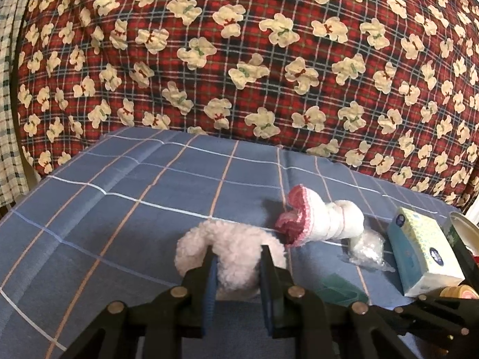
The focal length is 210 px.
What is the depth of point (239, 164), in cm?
35.9
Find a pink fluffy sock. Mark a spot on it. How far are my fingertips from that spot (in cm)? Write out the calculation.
Where the fingertips would meet: pixel (237, 253), depth ≈ 13.1 cm
Pink fluffy sock: pixel (234, 256), depth ≈ 10.2 cm
Forward = object depth - fingertip depth = 10.2 - 13.1 = -2.9 cm
Right of the fingertips ≈ -0.2 cm
Down from the fingertips ≈ -0.6 cm
Straight-line distance = sqrt(forward^2 + right^2 + down^2) = sqrt((-2.9)^2 + (-0.2)^2 + (-0.6)^2) = 3.0 cm
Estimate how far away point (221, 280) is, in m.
0.102
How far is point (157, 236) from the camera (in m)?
0.197
